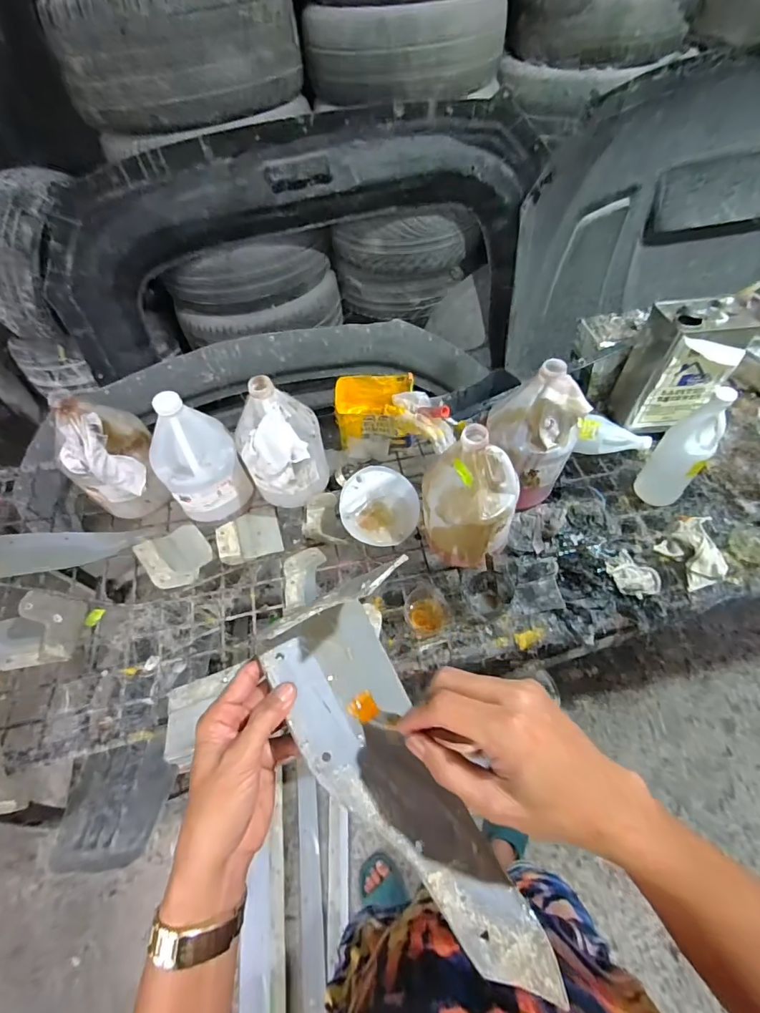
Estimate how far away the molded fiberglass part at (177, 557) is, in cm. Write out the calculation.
Opposite edges: (145, 572), (210, 545)
Real size: about 13.7 cm
Apparent size = sqrt((210 - 145)^2 + (572 - 545)^2) = 70 px
Focal length: about 440 px
Distance = focal length * real size / apparent size = 440 * 13.7 / 70 = 86.1 cm
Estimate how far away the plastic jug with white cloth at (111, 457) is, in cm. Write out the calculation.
Opposite edges: (114, 408), (115, 517)
Real size: about 19.9 cm
Apparent size = sqrt((115 - 114)^2 + (517 - 408)^2) = 109 px
Distance = focal length * real size / apparent size = 440 * 19.9 / 109 = 80.3 cm
